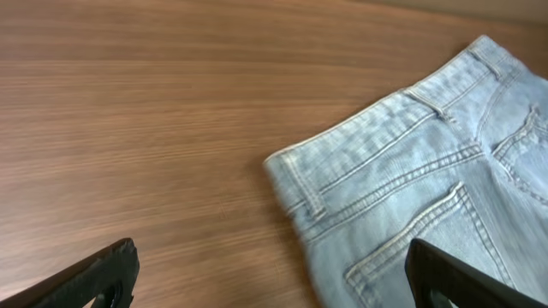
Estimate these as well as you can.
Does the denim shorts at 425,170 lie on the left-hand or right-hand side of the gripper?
Right, that's it.
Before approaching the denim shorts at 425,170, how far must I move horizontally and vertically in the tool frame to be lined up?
It's 5.3 in right and 2.0 in down.
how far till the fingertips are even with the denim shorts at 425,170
5.8 in in the pointing direction.
